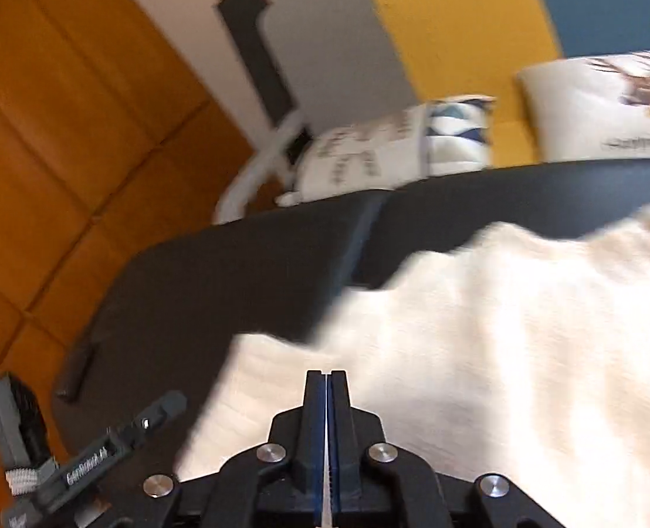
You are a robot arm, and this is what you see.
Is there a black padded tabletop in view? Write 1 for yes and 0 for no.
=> 1
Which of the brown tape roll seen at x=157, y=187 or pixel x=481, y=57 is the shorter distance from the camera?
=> I can't tell, because I don't see any brown tape roll.
